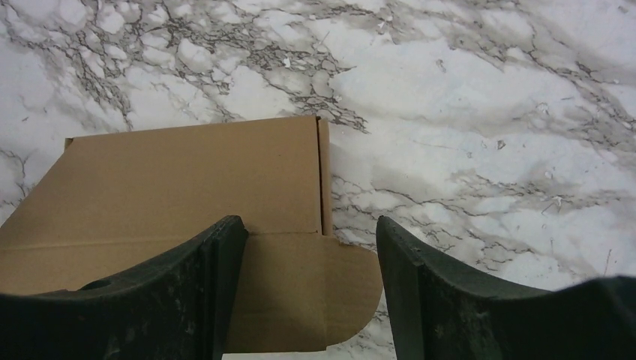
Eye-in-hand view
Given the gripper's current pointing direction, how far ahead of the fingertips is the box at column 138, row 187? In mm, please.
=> Projected onto the approach axis, the distance from the fingertips to the box at column 138, row 187 comes to 33 mm.
